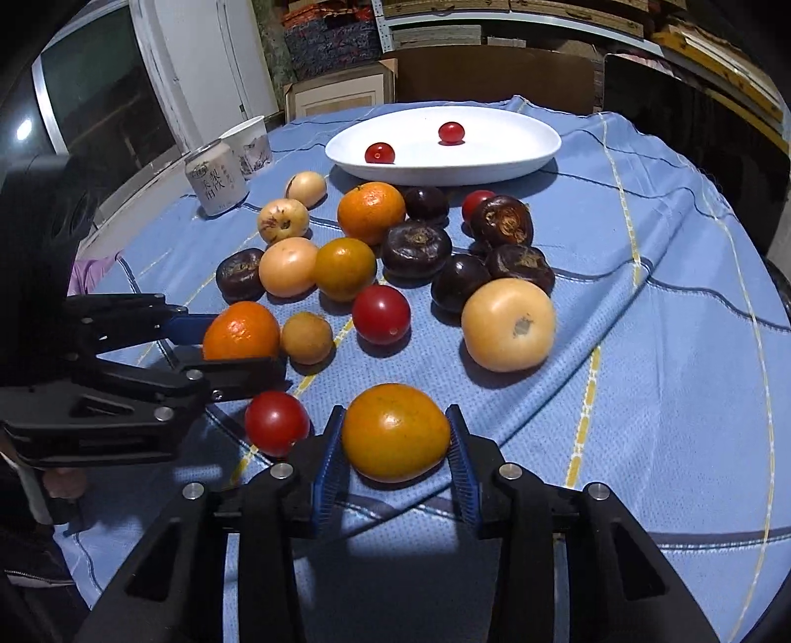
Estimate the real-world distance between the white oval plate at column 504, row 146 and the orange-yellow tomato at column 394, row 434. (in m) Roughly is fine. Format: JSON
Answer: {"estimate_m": 0.34}
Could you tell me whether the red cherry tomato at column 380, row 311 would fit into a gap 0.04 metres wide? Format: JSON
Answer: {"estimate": true}
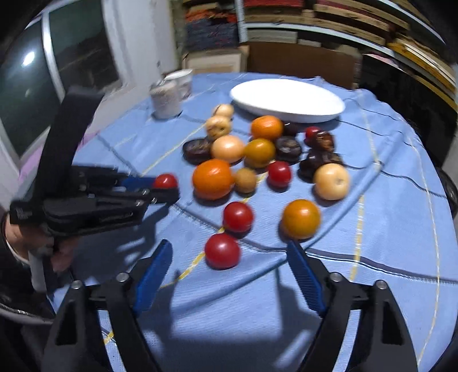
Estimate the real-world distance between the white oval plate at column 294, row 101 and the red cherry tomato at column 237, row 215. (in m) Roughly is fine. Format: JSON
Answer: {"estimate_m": 0.35}
